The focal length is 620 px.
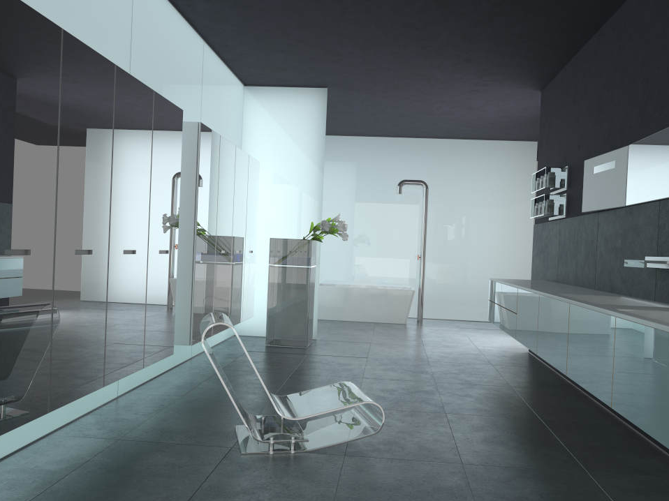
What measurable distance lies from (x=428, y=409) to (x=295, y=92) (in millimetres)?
5598

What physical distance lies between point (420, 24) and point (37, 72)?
430 cm

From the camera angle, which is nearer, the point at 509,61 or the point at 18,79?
the point at 18,79

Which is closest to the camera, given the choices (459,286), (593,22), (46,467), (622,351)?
(622,351)

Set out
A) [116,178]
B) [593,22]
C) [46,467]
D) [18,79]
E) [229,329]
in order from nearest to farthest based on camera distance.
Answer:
[18,79] < [46,467] < [116,178] < [593,22] < [229,329]

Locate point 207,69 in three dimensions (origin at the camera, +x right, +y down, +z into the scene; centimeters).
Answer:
(-154, -219, 755)

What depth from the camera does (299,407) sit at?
4.37m

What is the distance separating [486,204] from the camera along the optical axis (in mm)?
12804

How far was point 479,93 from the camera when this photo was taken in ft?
30.2

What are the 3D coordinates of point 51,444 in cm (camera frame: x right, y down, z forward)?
(-188, 129, 412)

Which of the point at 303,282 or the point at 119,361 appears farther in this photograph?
the point at 303,282

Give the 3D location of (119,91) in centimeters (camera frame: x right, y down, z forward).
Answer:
(-149, -110, 432)

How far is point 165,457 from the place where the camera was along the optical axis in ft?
13.0

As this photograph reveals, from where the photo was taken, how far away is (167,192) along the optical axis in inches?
209

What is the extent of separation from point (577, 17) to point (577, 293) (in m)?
2.82

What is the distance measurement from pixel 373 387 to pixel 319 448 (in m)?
2.10

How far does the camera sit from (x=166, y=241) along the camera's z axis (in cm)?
534

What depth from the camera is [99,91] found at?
404 cm

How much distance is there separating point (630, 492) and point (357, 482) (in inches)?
64.3

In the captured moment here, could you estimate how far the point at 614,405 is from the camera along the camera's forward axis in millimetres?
3510

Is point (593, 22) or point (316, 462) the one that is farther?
point (593, 22)

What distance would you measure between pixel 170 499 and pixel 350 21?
5.08 m

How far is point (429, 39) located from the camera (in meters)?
6.99
